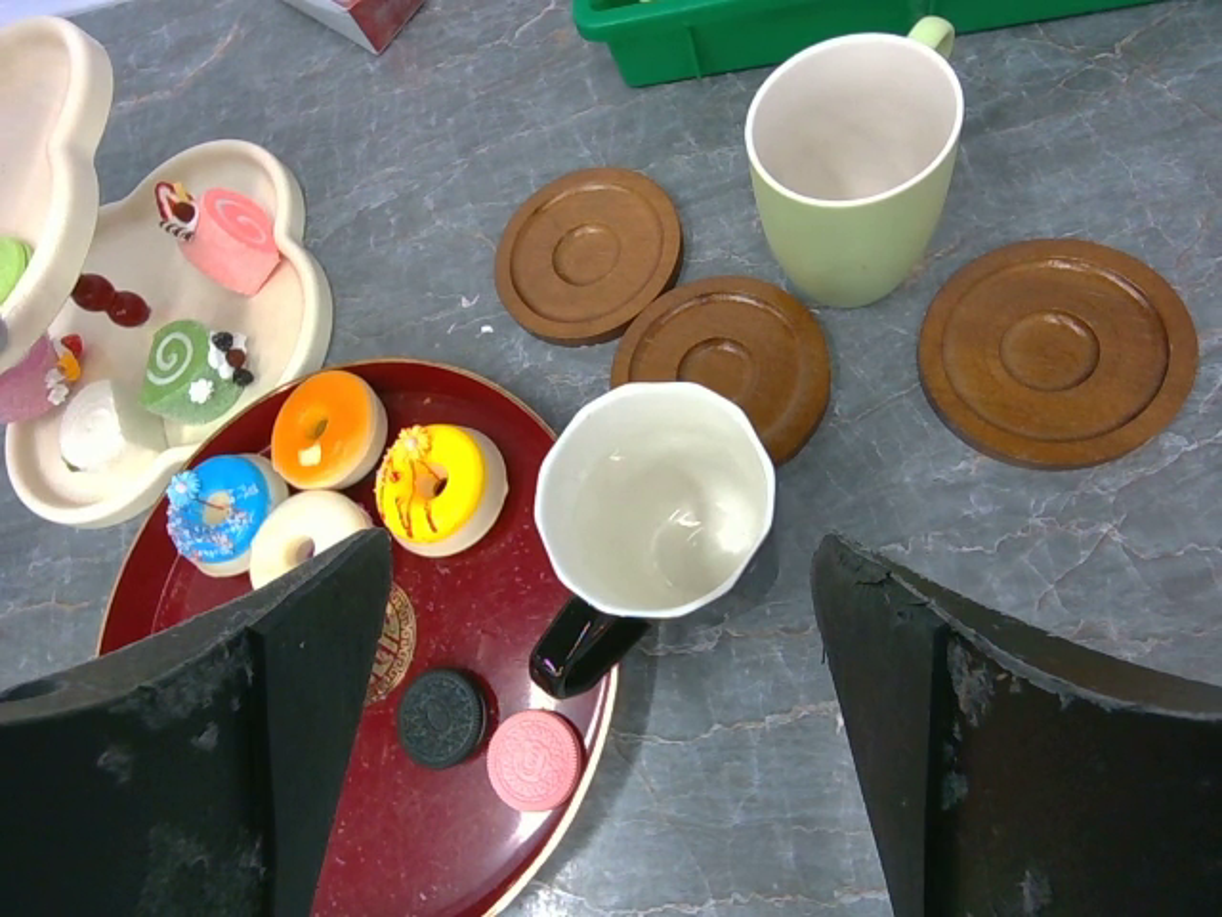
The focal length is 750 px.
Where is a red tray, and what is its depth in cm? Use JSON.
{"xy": [426, 845], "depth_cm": 34.9}
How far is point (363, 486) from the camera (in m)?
0.412
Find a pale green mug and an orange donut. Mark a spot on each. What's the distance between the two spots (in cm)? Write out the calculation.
Pale green mug: at (854, 125), depth ≈ 33.3 cm
Orange donut: at (329, 434), depth ≈ 39.9 cm
Offset in the image plane ≈ 29.3 cm
Depth offset = 39.9 − 33.3 = 6.6 cm
Total distance = √(offset in the image plane² + depth offset²) = √(29.3² + 6.6²) = 30.0 cm
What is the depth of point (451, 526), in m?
0.363
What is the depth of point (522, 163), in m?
0.465
